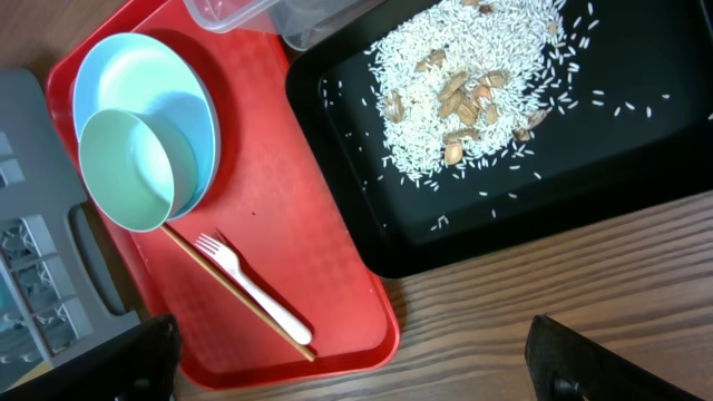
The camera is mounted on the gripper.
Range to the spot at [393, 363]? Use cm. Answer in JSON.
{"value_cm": 35}
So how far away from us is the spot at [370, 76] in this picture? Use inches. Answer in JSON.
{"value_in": 11}
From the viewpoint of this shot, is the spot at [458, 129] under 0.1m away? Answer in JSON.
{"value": false}
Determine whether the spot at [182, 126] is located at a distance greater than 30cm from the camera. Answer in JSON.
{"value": true}
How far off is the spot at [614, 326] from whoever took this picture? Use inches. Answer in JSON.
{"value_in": 11}
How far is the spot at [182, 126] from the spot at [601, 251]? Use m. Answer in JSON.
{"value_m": 0.38}
